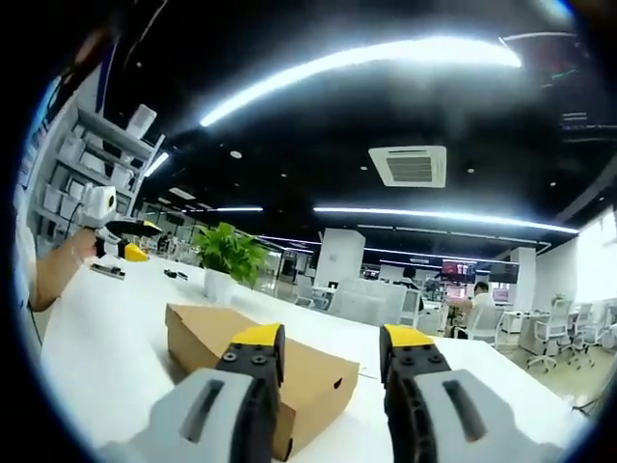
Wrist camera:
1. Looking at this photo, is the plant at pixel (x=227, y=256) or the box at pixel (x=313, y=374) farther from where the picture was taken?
plant
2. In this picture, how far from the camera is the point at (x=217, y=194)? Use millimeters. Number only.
4811
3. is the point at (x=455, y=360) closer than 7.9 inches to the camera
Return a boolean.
false
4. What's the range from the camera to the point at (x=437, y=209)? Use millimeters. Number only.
3396
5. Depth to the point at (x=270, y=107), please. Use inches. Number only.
80.1
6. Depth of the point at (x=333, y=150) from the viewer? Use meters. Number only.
2.671
